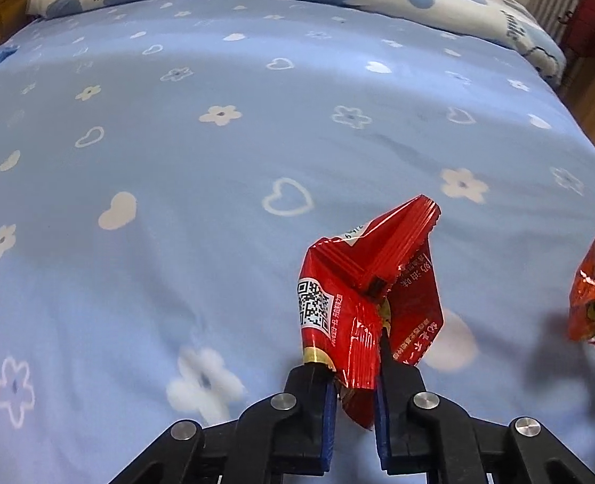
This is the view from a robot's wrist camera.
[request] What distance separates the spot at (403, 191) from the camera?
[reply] ~22.5 centimetres
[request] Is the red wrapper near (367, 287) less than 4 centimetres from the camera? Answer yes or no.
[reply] No
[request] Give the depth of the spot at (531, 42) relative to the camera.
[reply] ~56.5 centimetres
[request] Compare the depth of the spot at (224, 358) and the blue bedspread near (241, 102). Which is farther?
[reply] The blue bedspread near (241, 102)
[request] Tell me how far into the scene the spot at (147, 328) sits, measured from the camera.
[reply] ~15.3 centimetres
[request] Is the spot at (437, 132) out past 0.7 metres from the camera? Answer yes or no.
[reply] No
